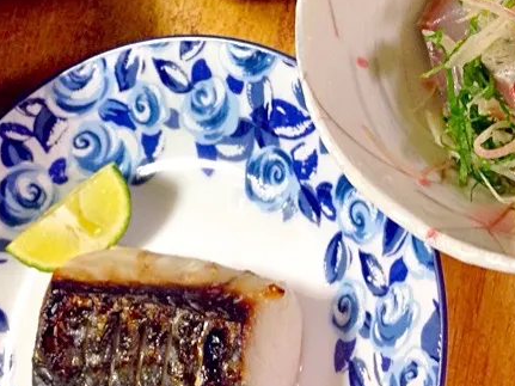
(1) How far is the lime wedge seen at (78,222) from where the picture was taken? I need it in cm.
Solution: 36.8 cm
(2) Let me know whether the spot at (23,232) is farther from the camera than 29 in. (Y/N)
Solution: N
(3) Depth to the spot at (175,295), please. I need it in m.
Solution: 0.347 m
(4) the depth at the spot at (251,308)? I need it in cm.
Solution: 33.2 cm
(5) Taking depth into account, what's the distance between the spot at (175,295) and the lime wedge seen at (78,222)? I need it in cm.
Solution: 4.1 cm
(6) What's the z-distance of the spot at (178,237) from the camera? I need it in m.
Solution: 0.369 m
